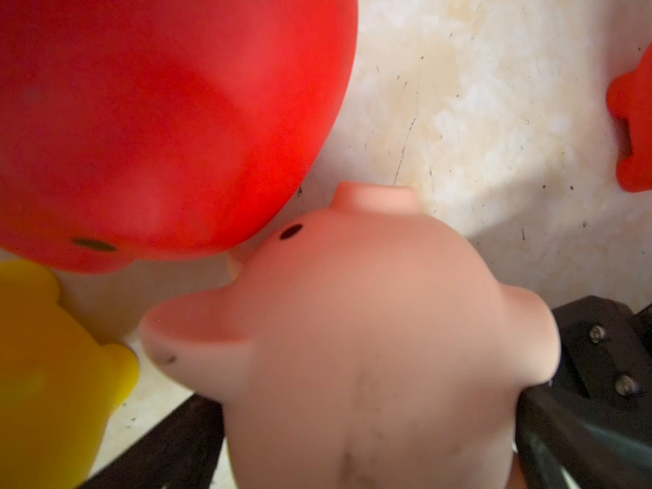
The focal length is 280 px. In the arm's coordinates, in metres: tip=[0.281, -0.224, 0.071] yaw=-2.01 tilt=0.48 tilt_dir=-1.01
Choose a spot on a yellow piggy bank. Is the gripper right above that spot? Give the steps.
Yellow piggy bank: at (43, 384)
Going straight down, the gripper lands at: (365, 394)
Offset right in the image ≈ -0.091 m
Offset up in the image ≈ 0.011 m
Image right, in the arm's axes = (cos(yaw), sin(yaw)) = (cos(-2.01), sin(-2.01)) = (-0.425, -0.905)
Image up, in the arm's axes = (-sin(yaw), cos(yaw)) = (0.905, -0.425)
Move = offset right * image right + offset up * image up = -0.091 * (-0.425, -0.905) + 0.011 * (0.905, -0.425) = (0.049, 0.078) m
New position = tip + move = (0.281, -0.224) + (0.049, 0.078) = (0.330, -0.146) m
Distance to move = sqrt(0.049^2 + 0.078^2) = 0.092 m
Lined up (within 0.02 m)? 0.092 >= 0.02, so no
